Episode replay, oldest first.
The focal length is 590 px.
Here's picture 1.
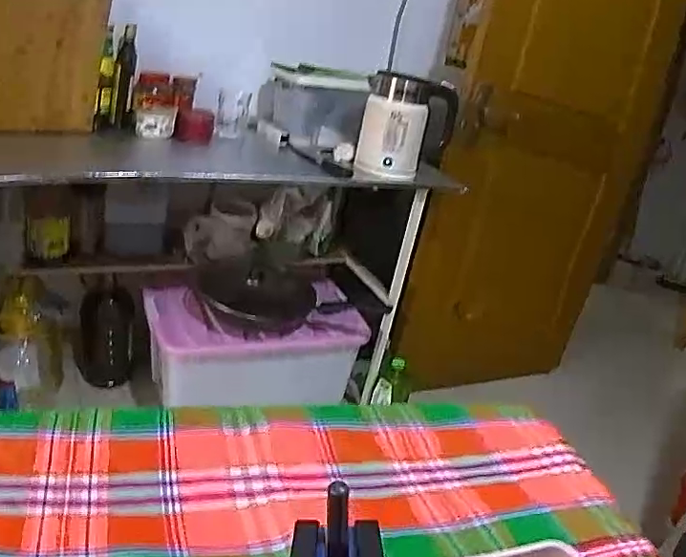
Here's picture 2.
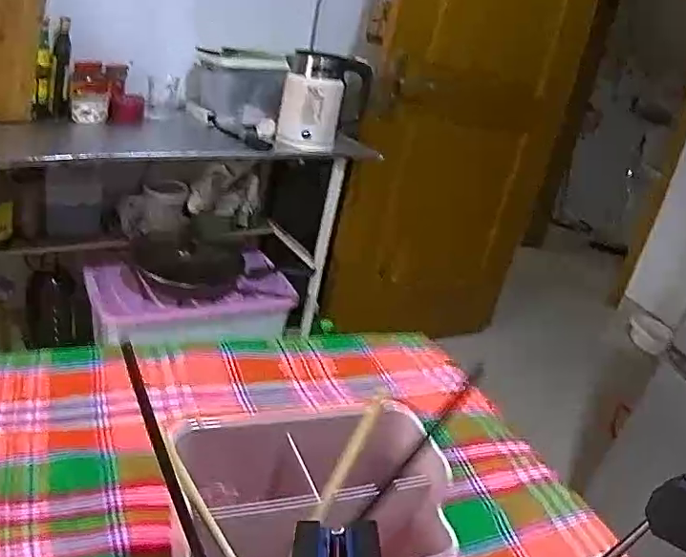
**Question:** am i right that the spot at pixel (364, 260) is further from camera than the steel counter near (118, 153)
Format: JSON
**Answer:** {"estimate": true}

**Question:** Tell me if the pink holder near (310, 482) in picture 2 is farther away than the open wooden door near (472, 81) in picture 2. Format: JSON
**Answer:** {"estimate": false}

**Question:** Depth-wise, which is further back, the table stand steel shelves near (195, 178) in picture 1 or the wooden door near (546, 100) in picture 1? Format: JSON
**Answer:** {"estimate": "wooden door"}

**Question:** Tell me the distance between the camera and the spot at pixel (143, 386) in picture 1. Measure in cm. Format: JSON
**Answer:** {"estimate_cm": 161}

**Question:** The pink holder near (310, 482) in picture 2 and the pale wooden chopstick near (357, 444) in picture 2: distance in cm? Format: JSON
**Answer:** {"estimate_cm": 4}

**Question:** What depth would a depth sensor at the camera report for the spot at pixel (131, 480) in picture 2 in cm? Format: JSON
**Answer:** {"estimate_cm": 41}

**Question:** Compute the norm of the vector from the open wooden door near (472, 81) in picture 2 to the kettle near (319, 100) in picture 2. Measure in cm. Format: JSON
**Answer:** {"estimate_cm": 59}

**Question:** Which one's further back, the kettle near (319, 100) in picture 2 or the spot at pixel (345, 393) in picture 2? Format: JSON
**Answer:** {"estimate": "kettle near (319, 100) in picture 2"}

